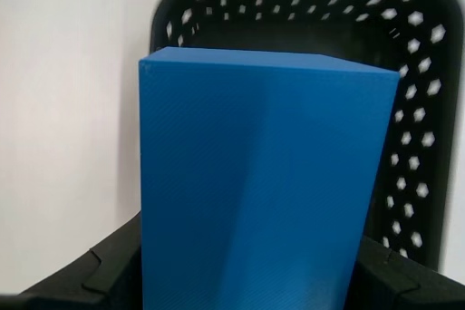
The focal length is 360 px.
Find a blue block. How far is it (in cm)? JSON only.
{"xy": [263, 141], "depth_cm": 6.0}
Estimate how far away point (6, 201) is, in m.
0.313
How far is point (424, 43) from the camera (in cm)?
20.8
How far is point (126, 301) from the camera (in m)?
0.065
